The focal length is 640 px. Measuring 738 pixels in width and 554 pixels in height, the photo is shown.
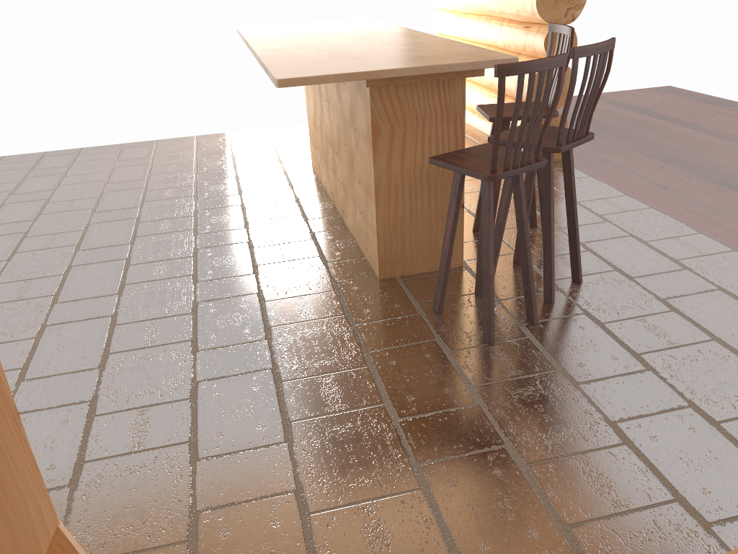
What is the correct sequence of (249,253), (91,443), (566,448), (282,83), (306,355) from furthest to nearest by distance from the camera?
(249,253), (306,355), (282,83), (91,443), (566,448)

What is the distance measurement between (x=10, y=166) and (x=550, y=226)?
230 inches

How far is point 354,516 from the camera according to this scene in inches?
86.6

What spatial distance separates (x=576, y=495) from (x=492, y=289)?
3.57 feet

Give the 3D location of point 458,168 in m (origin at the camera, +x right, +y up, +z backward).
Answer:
(0.40, 0.49, -2.91)

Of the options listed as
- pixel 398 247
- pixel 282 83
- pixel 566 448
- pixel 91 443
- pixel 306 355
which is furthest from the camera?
pixel 398 247

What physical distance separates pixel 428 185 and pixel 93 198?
10.9 ft

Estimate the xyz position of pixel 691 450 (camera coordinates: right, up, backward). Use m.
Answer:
(1.21, -0.65, -2.40)

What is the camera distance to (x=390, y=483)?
2329mm

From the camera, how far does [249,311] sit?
356cm

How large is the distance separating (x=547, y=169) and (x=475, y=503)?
177 centimetres

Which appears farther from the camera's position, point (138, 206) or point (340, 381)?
point (138, 206)

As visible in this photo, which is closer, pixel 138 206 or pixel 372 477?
pixel 372 477

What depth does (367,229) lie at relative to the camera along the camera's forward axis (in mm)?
3934

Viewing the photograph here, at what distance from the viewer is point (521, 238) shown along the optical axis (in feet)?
10.2

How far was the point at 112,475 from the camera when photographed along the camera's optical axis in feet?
8.01

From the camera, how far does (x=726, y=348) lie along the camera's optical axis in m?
3.00

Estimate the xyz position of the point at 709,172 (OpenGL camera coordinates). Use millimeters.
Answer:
(2834, 873, -5319)

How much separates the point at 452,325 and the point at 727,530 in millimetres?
1549

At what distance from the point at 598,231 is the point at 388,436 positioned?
2.48m

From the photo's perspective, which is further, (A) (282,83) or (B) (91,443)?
(A) (282,83)

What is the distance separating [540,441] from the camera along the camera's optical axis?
249 centimetres

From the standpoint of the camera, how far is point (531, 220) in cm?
441
